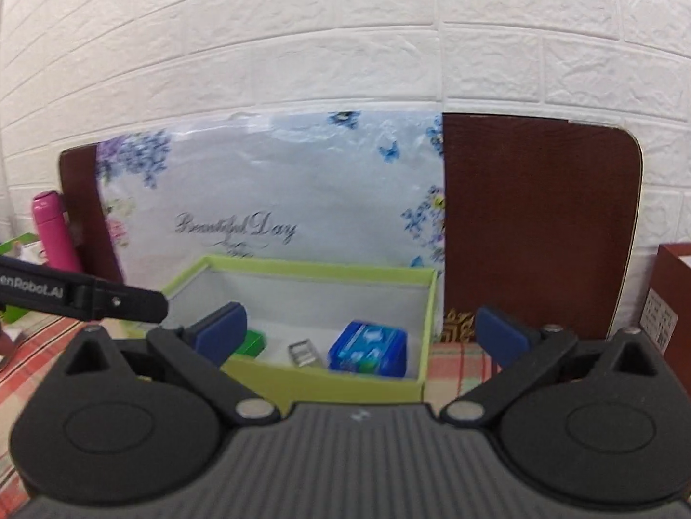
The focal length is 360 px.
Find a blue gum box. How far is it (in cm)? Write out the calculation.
Location: (368, 352)
Edge pixels: (333, 344), (407, 353)
Size in the image = √((407 − 333)² + (353 − 344)²) = 75 px
True size ≈ 6.6 cm
Depth = focal length × true size ÷ size in the image = 360 × 6.6 ÷ 75 = 31.7 cm
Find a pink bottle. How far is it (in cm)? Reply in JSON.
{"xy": [55, 234], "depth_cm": 44.7}
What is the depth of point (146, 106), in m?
0.411
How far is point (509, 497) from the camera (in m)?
0.035
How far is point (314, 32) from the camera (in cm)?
33.8
